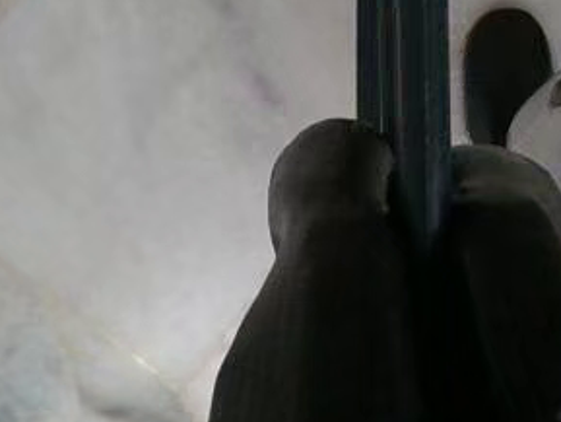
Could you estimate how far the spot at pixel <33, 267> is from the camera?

Approx. 0.706 m.

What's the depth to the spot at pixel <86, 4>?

Approx. 0.647 m.

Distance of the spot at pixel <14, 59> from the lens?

Approx. 0.668 m.

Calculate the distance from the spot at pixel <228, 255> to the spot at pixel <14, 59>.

Approx. 0.242 m.

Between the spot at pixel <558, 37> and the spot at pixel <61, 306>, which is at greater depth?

The spot at pixel <61, 306>.

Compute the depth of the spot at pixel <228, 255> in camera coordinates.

Approx. 0.676 m.

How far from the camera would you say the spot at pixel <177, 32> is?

Approx. 0.640 m.

